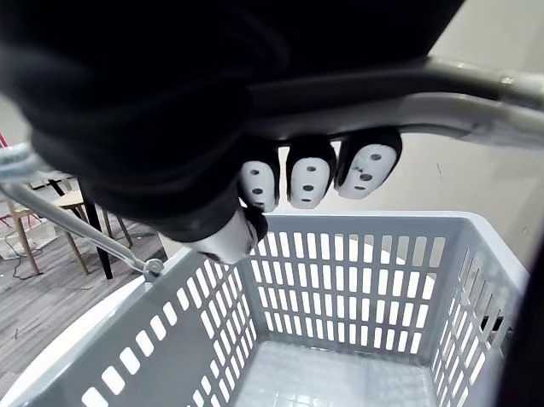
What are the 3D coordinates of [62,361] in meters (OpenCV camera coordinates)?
(-0.114, 0.086, 0.132)

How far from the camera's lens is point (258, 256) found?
0.293 meters

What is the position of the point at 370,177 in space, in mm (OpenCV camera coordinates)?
(32, -8, 85)

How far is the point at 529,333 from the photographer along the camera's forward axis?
145mm

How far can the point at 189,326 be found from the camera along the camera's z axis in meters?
0.223

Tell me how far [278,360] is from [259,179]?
29.9 cm

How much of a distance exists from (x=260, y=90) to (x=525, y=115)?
0.207 feet

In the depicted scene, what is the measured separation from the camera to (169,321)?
0.203 metres

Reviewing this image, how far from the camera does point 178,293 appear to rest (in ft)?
0.708

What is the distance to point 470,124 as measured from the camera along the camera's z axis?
0.066m

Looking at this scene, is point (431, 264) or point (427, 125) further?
point (431, 264)

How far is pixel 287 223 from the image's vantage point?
0.279 m

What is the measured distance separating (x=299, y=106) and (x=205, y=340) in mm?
244

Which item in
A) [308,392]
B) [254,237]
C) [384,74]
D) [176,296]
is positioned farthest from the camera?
[308,392]

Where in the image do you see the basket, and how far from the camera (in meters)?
(341, 340), 0.301 meters

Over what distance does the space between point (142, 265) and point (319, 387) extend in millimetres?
241

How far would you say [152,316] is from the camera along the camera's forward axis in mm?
190

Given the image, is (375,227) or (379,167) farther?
(375,227)
